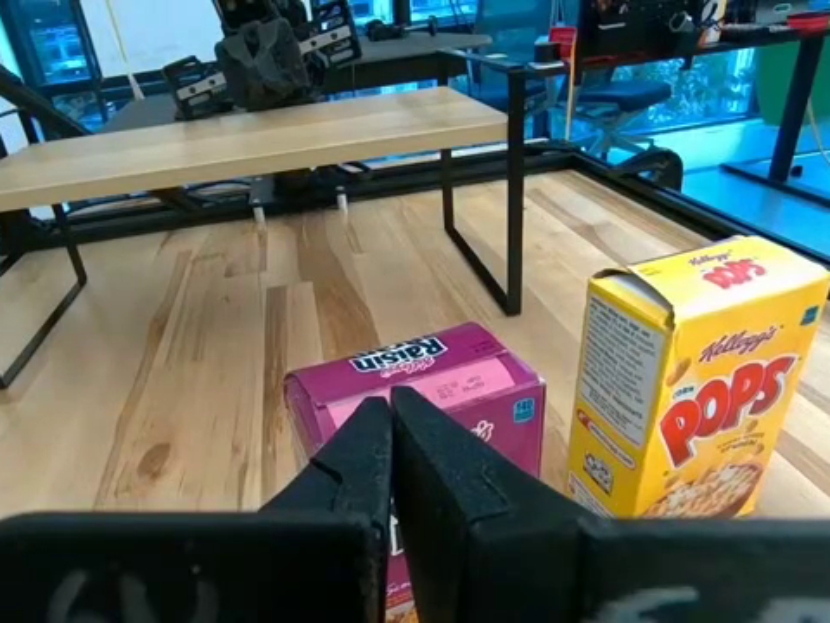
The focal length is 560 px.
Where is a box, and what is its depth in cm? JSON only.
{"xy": [701, 317], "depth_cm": 18.7}
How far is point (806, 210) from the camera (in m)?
2.786
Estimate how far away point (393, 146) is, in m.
0.368
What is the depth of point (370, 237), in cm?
62.1
